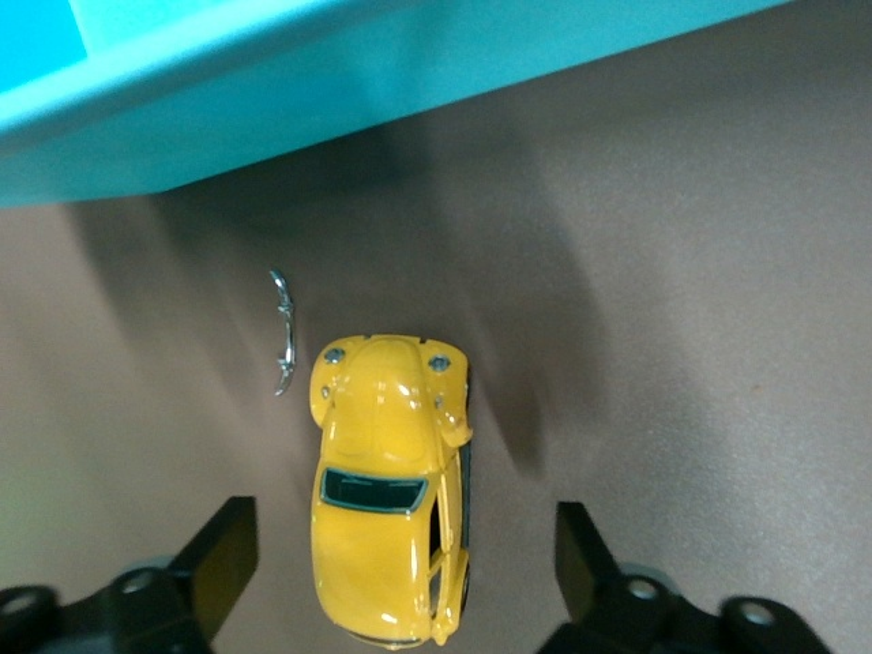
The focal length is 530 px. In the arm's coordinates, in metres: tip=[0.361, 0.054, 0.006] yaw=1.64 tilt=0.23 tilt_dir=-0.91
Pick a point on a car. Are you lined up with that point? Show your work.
Car: pixel (387, 496)
Spot straight below the gripper: (407, 532)
Gap right in the image ~ -0.002 m
Gap up in the image ~ 0.020 m
Image right, in the arm's axes = (cos(yaw), sin(yaw)) = (cos(1.64), sin(1.64)) = (-0.069, 0.998)
Image up, in the arm's axes = (-sin(yaw), cos(yaw)) = (-0.998, -0.069)
Move = gap right * image right + gap up * image up = -0.002 * (-0.069, 0.998) + 0.020 * (-0.998, -0.069) = (-0.020, -0.003) m
Target = tip + move = (0.361, 0.054) + (-0.020, -0.003) = (0.341, 0.051) m
Length of the move = sqrt((-0.020)**2 + (-0.003)**2) = 0.02022 m
Lined up (within 0.02 m)? 0.02022 >= 0.02, so no
